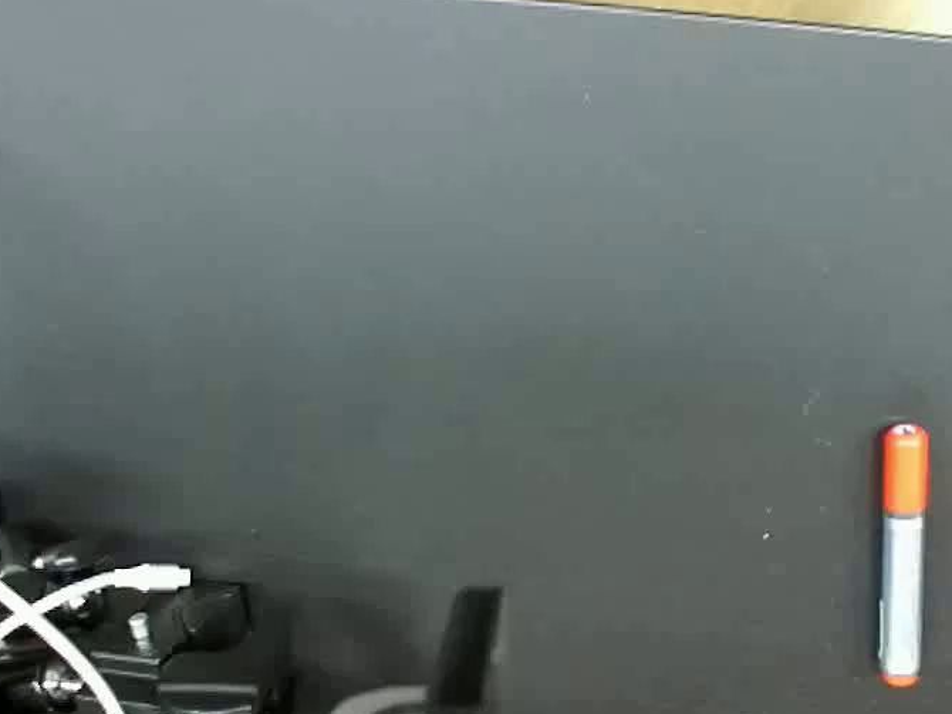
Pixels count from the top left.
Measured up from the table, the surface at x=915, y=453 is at 1.6 centimetres.
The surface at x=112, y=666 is 5.8 centimetres above the table.
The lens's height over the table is 43.2 centimetres.
